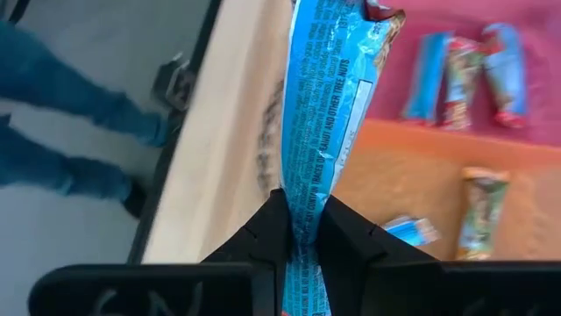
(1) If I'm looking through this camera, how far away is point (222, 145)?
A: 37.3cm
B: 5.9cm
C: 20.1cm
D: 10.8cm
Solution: A
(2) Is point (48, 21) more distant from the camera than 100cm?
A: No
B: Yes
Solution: B
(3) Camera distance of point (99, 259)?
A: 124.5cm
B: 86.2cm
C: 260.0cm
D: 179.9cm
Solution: A
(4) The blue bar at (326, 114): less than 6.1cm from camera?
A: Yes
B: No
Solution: B
